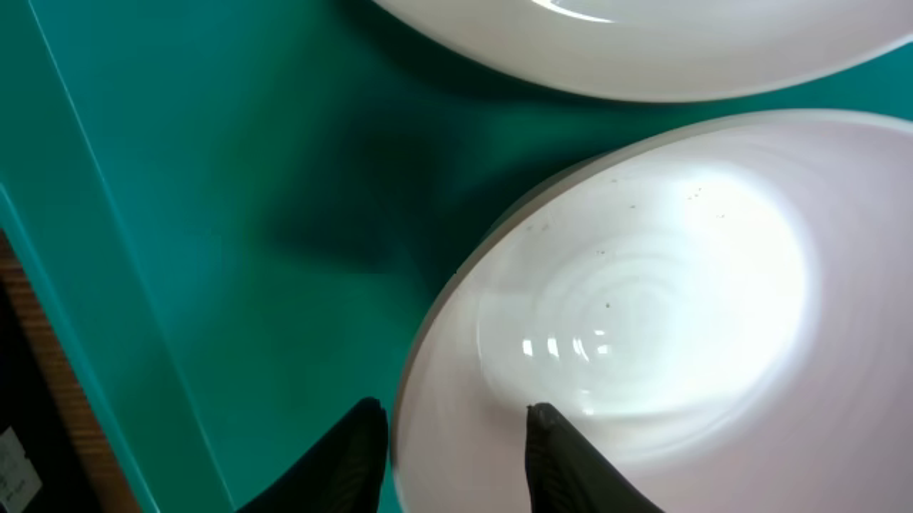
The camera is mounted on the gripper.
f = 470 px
**To get the teal tray at (x=267, y=161) over to the plate at (x=676, y=301), would it have to go right or left in the image?**
right

**relative to the teal tray at (x=267, y=161), is the plate at (x=676, y=301) down or up in the photo**
down

